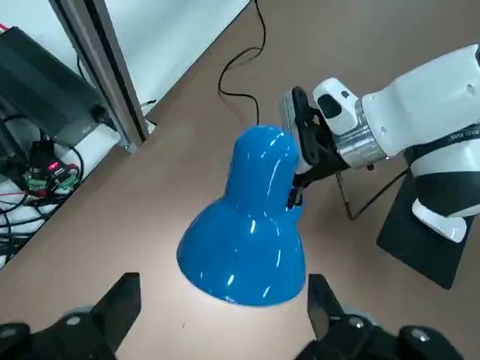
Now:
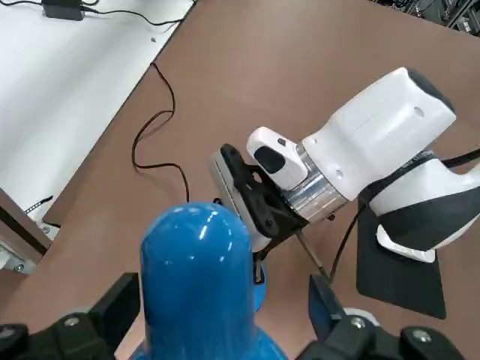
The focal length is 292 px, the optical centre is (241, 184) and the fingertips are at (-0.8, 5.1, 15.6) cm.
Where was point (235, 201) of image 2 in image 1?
[292, 132]
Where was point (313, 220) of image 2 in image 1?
[353, 166]
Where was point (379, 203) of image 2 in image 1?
[419, 165]
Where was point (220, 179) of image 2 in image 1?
[285, 114]
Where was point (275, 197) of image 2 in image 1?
[326, 138]
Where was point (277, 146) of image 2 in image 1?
[338, 97]
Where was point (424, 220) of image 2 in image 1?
[458, 187]
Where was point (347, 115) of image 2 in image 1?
[403, 83]
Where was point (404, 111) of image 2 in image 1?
[458, 87]
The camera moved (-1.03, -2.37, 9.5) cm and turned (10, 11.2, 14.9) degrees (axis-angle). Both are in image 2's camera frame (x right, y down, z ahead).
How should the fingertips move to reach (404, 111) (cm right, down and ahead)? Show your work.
Match in image 1: (458, 87)
Lens distortion: small
With the camera's turn undone = (458, 87) rotated by (-10, -11.2, -14.9) degrees = (352, 110)
Disparity in x = 352 − 404 = -52 px
Pixels from centre = 352 − 241 = 111 px
Depth = (focal length × move right − pixels from centre × move ahead) / disparity = (292 × (-1.03) − 111 × 9.5) / (-52) = (-300.76 − 1054.5) / (-52) = -1355.26 / (-52) = 26.1 cm
Right of the camera ≈ 14.8 cm
Down from the camera ≈ -6.6 cm
Offset = (right, down, depth) − fingertips = (14.8, -6.6, 26.1) − (-0.8, 5.1, 15.6) = (15.6, -11.7, 10.5) cm
Between the fingers? no
